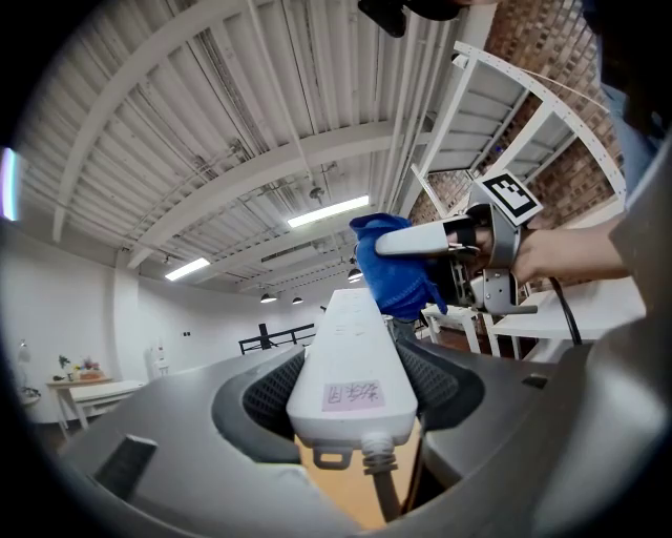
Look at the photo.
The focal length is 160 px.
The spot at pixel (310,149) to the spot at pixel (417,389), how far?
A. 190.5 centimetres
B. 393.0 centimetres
A. 190.5 centimetres

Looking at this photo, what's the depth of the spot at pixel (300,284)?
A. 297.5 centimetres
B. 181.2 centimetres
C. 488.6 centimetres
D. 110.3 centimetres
C. 488.6 centimetres

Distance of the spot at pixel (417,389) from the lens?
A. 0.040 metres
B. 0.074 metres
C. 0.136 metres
B. 0.074 metres

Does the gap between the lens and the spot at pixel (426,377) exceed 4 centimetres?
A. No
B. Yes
B. Yes

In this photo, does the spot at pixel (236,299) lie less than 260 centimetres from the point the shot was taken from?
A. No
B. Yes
A. No

